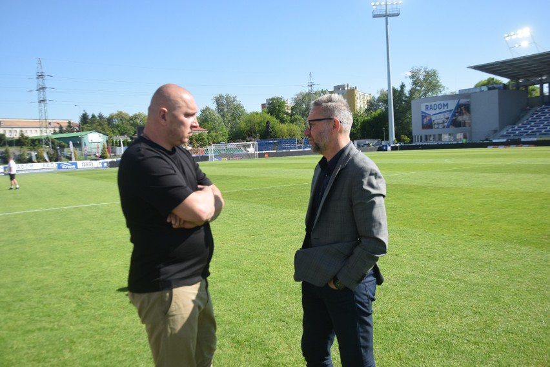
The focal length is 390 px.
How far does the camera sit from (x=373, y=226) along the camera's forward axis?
229 centimetres

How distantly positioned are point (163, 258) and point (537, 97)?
7625cm

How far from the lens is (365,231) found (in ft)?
7.57

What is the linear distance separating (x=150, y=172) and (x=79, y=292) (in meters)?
3.83

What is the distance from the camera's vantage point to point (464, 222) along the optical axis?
782 centimetres

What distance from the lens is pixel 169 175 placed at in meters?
2.15

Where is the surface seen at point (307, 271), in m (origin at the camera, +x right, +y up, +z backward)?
(0.21, -0.57, -2.50)

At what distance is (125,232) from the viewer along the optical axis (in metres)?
8.67

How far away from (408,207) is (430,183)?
507 centimetres

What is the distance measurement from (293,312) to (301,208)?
6185 mm

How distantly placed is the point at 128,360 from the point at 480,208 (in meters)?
8.47

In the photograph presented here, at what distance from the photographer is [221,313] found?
423 cm

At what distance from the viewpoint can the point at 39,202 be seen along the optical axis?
15047 millimetres

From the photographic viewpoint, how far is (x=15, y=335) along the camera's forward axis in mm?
3955

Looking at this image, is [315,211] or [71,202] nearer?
[315,211]

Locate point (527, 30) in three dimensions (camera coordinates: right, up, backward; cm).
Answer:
(3883, 2357, -5959)

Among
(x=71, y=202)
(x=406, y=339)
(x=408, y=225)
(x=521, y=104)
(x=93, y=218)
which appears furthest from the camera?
(x=521, y=104)

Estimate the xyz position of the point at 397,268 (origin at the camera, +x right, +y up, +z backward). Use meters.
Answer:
(1.68, -1.17, -5.30)

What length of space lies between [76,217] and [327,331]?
34.0 ft

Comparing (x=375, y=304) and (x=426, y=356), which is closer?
(x=426, y=356)

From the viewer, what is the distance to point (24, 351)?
3.61 m

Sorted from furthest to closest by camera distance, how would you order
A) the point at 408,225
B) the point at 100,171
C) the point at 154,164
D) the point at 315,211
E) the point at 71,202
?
the point at 100,171
the point at 71,202
the point at 408,225
the point at 315,211
the point at 154,164

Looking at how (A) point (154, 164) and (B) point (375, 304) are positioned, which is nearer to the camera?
(A) point (154, 164)
